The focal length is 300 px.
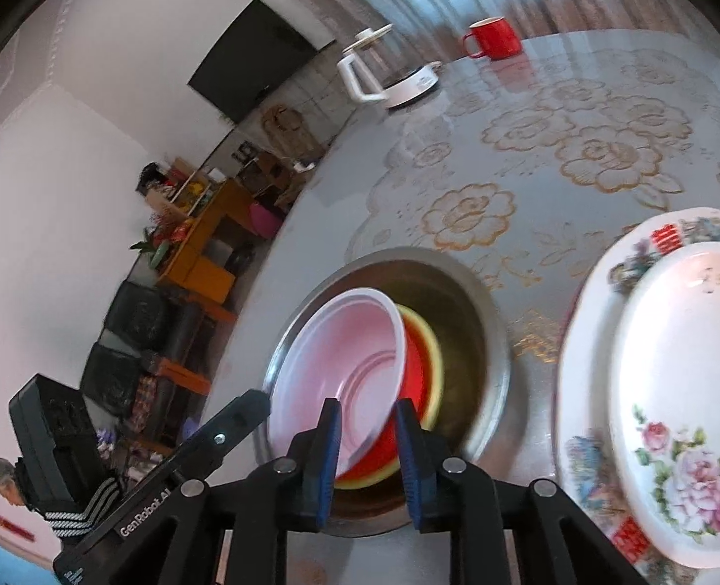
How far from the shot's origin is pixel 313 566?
156 millimetres

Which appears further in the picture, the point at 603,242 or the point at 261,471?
the point at 603,242

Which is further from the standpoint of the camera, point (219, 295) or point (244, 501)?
point (219, 295)

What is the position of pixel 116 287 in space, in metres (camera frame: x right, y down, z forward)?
(-2.499, -0.131, 2.378)

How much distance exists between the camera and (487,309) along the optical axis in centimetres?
13.7

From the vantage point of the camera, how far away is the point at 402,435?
9.3cm

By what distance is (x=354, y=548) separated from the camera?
0.497 feet

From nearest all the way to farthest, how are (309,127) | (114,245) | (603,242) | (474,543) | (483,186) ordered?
(474,543) < (603,242) < (483,186) < (309,127) < (114,245)

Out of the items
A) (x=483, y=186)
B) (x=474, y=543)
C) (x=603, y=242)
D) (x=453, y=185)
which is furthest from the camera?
(x=453, y=185)

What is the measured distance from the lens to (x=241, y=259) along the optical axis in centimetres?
312.8

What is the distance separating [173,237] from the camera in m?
2.590

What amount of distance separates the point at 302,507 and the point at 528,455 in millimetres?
130

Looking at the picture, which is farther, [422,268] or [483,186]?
[483,186]

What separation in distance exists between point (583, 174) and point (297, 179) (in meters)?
2.302

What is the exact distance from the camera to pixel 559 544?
0.037 m

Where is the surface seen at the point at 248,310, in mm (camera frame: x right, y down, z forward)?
(-168, 25, 438)

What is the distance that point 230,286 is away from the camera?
2828mm

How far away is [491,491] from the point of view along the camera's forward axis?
6.0 cm

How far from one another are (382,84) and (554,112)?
14.41 inches

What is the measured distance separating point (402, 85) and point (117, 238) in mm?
3250

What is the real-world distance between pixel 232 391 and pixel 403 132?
0.473 meters

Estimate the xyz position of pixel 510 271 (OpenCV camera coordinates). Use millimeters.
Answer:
(108, -17, 200)

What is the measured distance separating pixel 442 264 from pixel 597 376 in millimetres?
104
